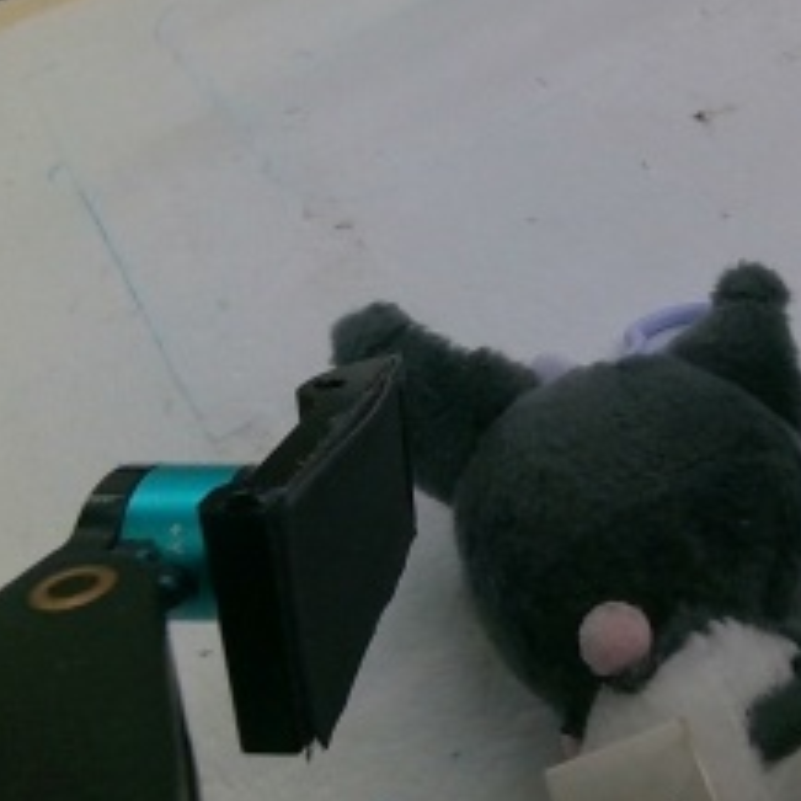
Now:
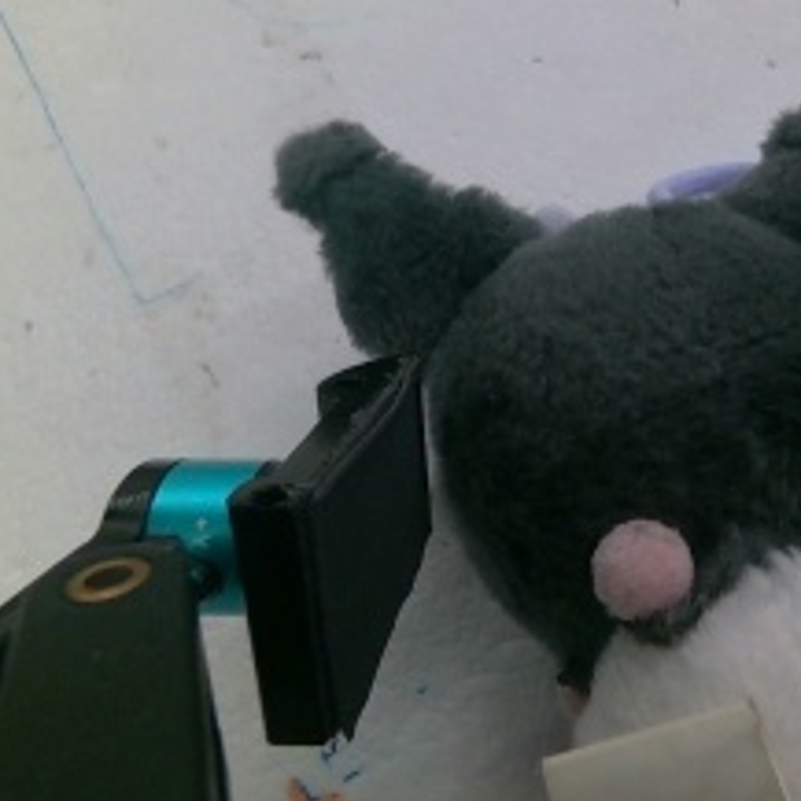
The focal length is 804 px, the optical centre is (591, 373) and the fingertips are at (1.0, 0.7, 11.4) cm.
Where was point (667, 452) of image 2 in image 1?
[630, 551]
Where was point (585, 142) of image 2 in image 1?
[573, 289]
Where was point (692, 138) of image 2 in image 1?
[660, 281]
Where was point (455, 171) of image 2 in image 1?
[468, 320]
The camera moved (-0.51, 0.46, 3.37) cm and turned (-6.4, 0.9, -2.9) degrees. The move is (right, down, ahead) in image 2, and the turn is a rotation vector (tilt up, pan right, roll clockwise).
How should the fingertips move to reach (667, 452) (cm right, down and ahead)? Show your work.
Match in image 1: (630, 551)
Lens distortion: small
With the camera's turn undone = (630, 551) rotated by (6.4, -0.9, 2.9) degrees = (610, 460)
Disparity in x = 610 − 667 = -57 px
Pixels from centre = 610 − 591 = 19 px
Depth = (focal length × move right − pixels from centre × move ahead) / disparity = (804 × (-0.51) − 19 × 3.37) / (-57) = (-410.04 − 64.03) / (-57) = -474.07 / (-57) = 8.3 cm
Right of the camera = (x − centre x) × depth / focal length = (667 − 591) × 8.3 / 804 = 0.8 cm
Down from the camera = (y − centre y) × depth / focal length = (452 − 373) × 8.3 / 804 = 0.8 cm
From the fingertips = (right, down, depth) − fingertips = (0.8, 0.8, 8.3) − (1.0, 0.7, 11.4) = (-0.2, 0.1, -3.1) cm
Would closing now pinch that exact spot? maybe
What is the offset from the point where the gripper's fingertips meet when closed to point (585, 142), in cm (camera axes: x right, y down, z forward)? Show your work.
Match in image 1: (573, 289)
Lens distortion: small
With the camera's turn undone = (573, 289) rotated by (6.4, -0.9, 2.9) degrees = (567, 196)
Disparity in y = 196 − 142 = 54 px
Pixels from centre = 196 − 373 = -177 px
Depth = (focal length × move down − pixels from centre × move ahead) / disparity = (804 × 0.46 − (-177) × 3.37) / 54 = (369.84 − (-596.49)) / 54 = 966.33 / 54 = 17.9 cm
Right of the camera = (x − centre x) × depth / focal length = (585 − 591) × 17.9 / 804 = -0.1 cm
Down from the camera = (y − centre y) × depth / focal length = (142 − 373) × 17.9 / 804 = -5.1 cm
From the fingertips = (right, down, depth) − fingertips = (-0.1, -5.1, 17.9) − (1.0, 0.7, 11.4) = (-1.1, -5.8, 6.5) cm
Would closing now pinch that exact spot? no
